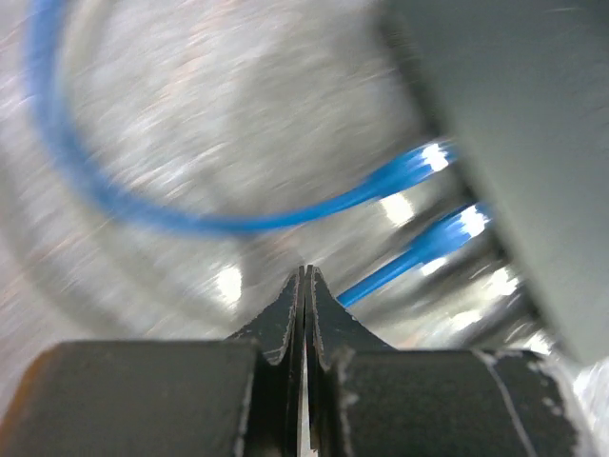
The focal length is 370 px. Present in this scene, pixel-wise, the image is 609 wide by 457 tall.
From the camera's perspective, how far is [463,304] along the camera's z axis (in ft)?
0.549

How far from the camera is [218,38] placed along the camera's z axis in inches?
5.92

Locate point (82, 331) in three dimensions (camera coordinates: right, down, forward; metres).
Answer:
(-0.097, 0.043, 0.157)

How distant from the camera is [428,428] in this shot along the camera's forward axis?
0.029 meters

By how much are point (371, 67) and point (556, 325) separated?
14.1cm

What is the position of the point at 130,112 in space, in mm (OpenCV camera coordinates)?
(-73, -48, 150)

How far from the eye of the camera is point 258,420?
4.1 centimetres

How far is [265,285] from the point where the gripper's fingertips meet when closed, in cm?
2.1

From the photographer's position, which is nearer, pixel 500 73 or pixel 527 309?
pixel 500 73

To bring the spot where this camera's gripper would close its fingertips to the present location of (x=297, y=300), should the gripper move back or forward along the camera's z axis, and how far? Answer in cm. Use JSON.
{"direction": "back", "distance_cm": 3.9}

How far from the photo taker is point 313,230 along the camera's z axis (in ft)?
0.524

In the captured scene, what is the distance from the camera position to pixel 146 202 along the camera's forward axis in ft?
0.505

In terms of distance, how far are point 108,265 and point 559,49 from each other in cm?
20.3

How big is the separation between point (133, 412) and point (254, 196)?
13.0 cm

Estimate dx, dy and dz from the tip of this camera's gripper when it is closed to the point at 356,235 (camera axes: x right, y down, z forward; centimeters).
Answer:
(2.2, -1.6, 1.2)

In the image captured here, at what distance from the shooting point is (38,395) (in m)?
0.031

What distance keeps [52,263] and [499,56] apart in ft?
0.653

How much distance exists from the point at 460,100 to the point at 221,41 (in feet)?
0.325

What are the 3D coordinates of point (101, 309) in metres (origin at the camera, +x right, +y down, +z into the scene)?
(-0.088, 0.034, 0.157)

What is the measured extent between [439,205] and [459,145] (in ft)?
0.087

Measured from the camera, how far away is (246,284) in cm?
16.0

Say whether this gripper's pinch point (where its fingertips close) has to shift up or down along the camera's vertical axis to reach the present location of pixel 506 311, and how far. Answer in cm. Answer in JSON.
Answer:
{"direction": "down", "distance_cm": 1.9}

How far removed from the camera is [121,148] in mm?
151
